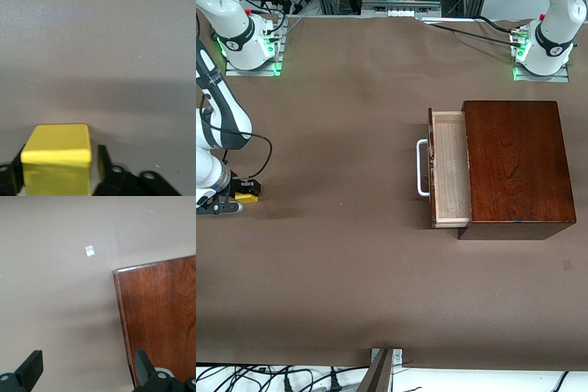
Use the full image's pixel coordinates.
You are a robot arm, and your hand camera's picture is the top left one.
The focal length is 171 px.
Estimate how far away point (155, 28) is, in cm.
14.5
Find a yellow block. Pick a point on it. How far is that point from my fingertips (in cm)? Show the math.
Where the fingertips would meet: at (66, 153), depth ≈ 16.4 cm
Yellow block: at (56, 155), depth ≈ 12.2 cm
Forward = object depth - fingertip depth = 12.2 - 16.4 = -4.2 cm
Right of the fingertips ≈ -0.4 cm
Down from the fingertips ≈ -1.4 cm
Total distance = √(forward² + right² + down²) = √((-4.2)² + (-0.4)² + (-1.4)²) = 4.4 cm
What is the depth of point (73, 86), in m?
0.159
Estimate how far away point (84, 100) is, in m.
0.161
